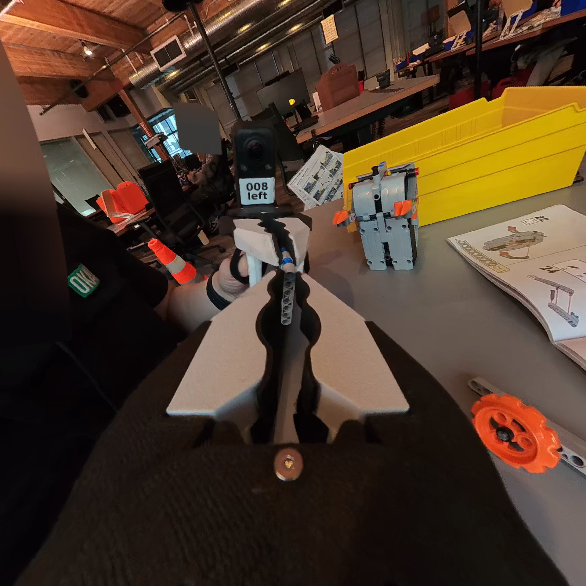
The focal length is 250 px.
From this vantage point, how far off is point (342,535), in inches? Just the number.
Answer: 1.6
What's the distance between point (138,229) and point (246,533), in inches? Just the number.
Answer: 118.2
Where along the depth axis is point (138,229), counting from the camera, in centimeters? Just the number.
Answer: 250.9
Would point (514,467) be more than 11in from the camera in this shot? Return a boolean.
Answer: False
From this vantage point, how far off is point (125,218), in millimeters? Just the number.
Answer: 2580
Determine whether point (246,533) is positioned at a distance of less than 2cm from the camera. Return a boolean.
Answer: False
